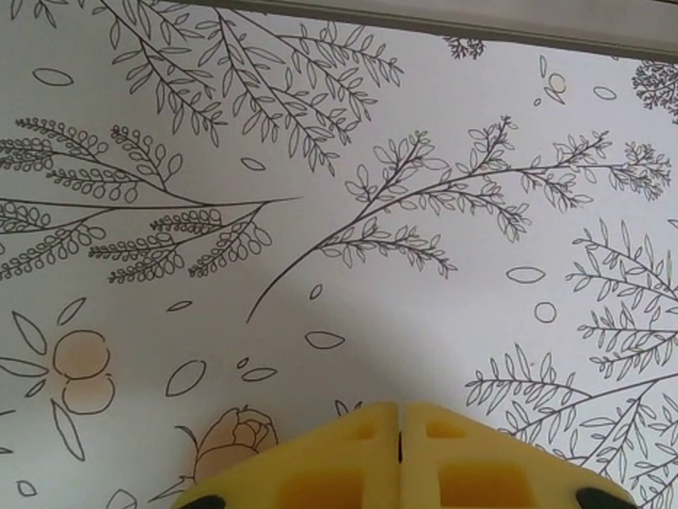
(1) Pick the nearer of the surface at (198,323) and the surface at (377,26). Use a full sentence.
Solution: Of the surface at (198,323) and the surface at (377,26), the shallower in depth is the surface at (198,323).
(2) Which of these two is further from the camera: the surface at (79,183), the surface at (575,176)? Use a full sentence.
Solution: Measured from the camera, the farther of the surface at (79,183) and the surface at (575,176) is the surface at (575,176).
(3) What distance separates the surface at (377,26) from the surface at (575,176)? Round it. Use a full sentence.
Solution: Between the surface at (377,26) and the surface at (575,176), the distance is 0.07 m.
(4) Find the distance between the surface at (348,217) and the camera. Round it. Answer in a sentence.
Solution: The camera's distance to the surface at (348,217) comes out to 0.14 m.
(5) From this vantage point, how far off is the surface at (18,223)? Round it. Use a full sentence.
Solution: In this image, the depth of the surface at (18,223) is roughly 0.12 m.
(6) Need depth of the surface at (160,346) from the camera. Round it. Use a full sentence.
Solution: The surface at (160,346) has a depth from the camera of 0.13 m.
